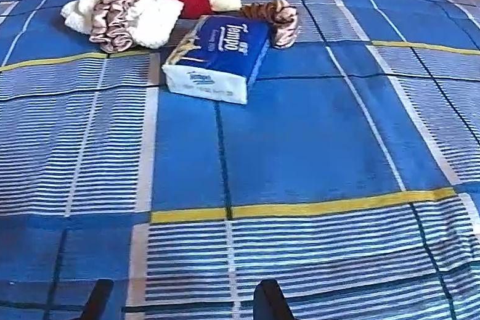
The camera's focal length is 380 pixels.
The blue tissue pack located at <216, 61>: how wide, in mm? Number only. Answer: 56
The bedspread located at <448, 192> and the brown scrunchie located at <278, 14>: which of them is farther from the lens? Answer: brown scrunchie
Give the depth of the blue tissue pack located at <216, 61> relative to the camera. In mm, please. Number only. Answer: 222
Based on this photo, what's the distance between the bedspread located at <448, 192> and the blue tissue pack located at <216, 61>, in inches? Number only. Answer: 6.2
